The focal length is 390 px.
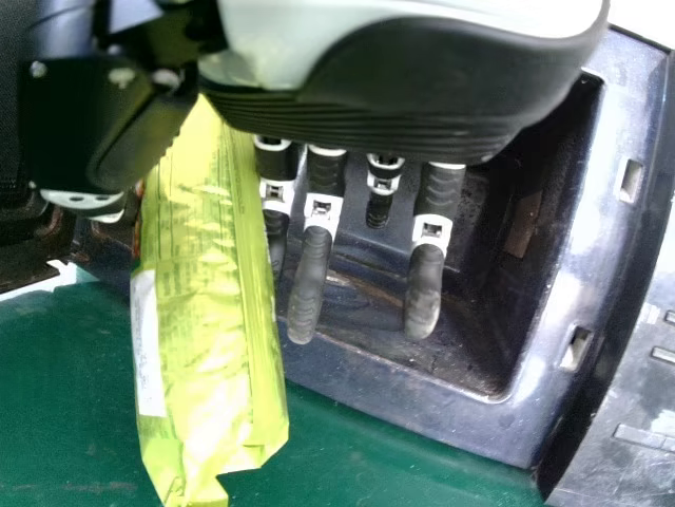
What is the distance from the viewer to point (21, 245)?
195 millimetres

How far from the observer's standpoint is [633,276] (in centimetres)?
16.0

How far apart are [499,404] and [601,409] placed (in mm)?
58

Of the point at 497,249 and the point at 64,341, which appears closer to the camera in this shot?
the point at 64,341

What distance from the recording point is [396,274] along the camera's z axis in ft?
1.608

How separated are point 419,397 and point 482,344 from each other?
4.13 inches

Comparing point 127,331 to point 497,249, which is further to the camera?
point 497,249

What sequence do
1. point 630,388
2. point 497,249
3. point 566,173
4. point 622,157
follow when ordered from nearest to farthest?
point 630,388 < point 622,157 < point 566,173 < point 497,249

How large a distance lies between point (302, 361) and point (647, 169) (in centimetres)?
22.3

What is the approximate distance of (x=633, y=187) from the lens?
172 mm

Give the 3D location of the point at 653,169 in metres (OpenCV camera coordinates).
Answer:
(0.159, -0.031, 0.163)

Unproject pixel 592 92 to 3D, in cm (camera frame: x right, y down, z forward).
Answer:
(13.8, -7.8, 18.7)

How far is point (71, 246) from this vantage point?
0.803 ft

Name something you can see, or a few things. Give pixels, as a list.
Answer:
- packet [211, 317]

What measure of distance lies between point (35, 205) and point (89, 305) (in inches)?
3.14

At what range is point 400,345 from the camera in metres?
0.243

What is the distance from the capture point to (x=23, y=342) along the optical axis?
164mm

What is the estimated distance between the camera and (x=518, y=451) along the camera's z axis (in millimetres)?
183
